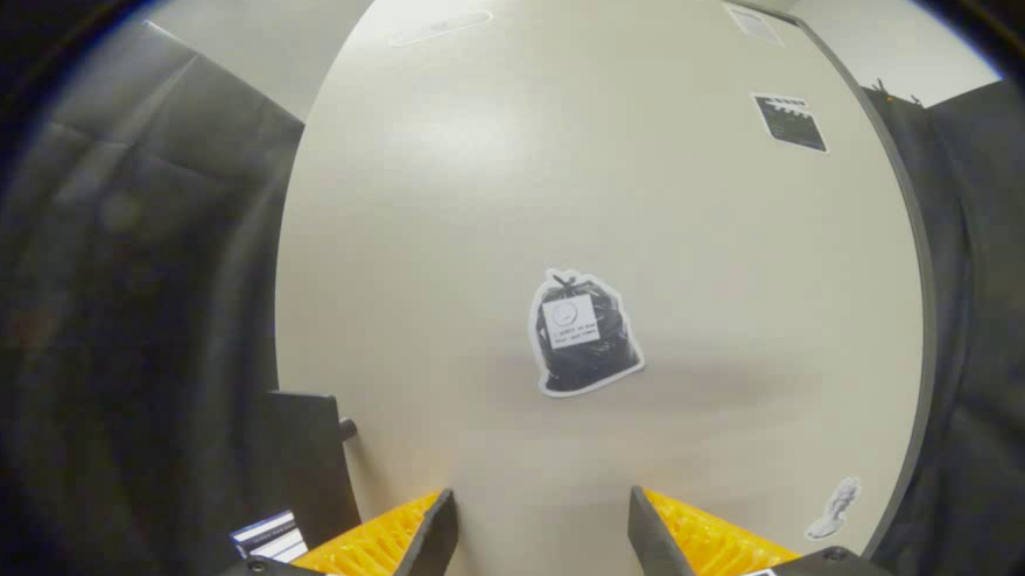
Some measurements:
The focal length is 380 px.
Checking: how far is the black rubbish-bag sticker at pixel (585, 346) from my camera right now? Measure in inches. 5.6
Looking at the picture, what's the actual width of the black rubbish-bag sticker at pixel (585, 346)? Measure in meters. 0.038
